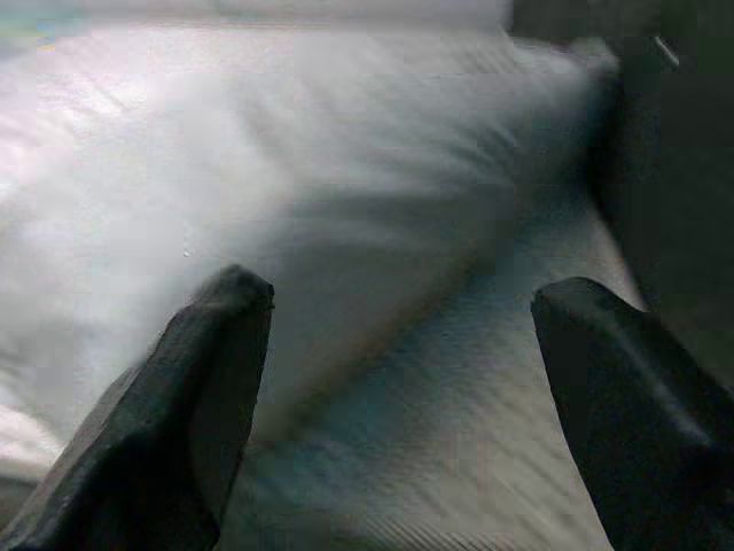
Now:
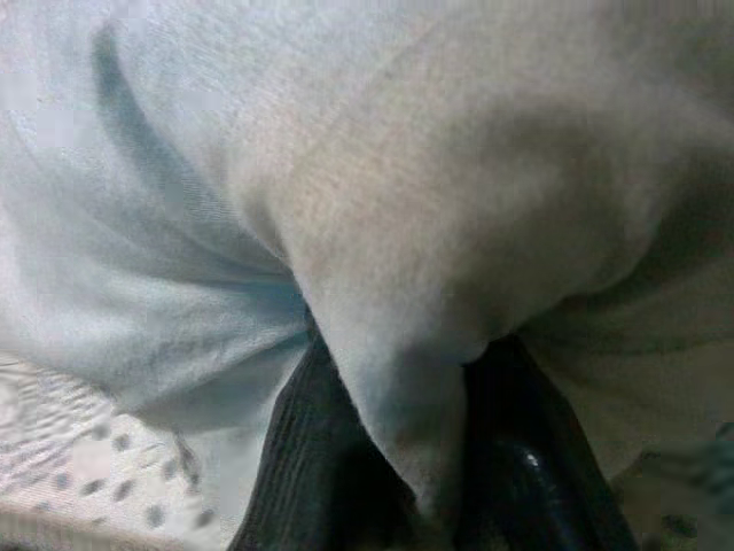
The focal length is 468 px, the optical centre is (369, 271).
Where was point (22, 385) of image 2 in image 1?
out of view
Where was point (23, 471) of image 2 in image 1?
out of view
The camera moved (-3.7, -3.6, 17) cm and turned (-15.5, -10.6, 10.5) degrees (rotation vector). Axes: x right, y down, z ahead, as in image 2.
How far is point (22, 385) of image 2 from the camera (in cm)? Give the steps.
Same point in image 1: out of view, so can't triangulate
Depth by eye: about 24.8 cm
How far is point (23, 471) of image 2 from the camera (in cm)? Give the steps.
Same point in image 1: out of view, so can't triangulate
Depth by eye: about 21.8 cm
